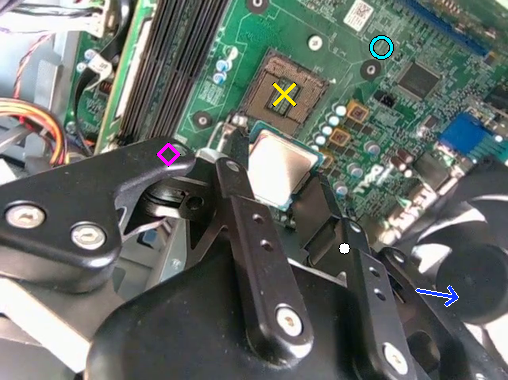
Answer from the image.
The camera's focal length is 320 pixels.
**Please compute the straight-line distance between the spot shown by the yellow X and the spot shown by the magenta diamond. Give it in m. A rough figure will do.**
Roughly 0.11 meters

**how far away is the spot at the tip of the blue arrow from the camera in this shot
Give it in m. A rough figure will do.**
Roughly 0.14 meters

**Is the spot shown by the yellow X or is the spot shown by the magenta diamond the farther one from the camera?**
The spot shown by the yellow X

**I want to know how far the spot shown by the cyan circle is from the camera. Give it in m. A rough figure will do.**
Roughly 0.18 meters

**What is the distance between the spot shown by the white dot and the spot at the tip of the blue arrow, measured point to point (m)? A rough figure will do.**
Roughly 0.07 meters

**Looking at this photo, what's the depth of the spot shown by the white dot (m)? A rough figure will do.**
Roughly 0.11 meters

